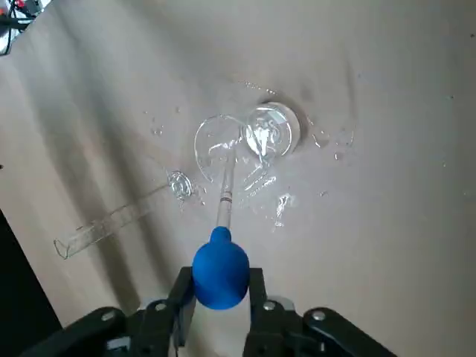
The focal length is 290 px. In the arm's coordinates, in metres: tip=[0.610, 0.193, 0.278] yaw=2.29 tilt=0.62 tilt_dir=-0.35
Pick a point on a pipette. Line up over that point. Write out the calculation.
Pipette: pixel (222, 245)
Spot straight below the gripper: (347, 150)
Gap right in the image ≈ 0.001 m
Gap up in the image ≈ 0.023 m (measured parallel to the ground, though from here the point appears below the landing spot)
Image right, in the arm's axes = (cos(yaw), sin(yaw)) = (cos(2.29), sin(2.29)) = (-0.659, 0.752)
Image up, in the arm's axes = (-sin(yaw), cos(yaw)) = (-0.752, -0.659)
Move = gap right × image right + gap up × image up = 0.001 × (-0.659, 0.752) + 0.023 × (-0.752, -0.659) = (-0.018, -0.014) m
Goal = tip + move = (0.610, 0.193) + (-0.018, -0.014) = (0.592, 0.179) m
Distance to move = √((-0.018)² + (-0.014)²) = 0.023 m
Lined up before moving (within 0.02 m)? 0.023 ≥ 0.02, so no
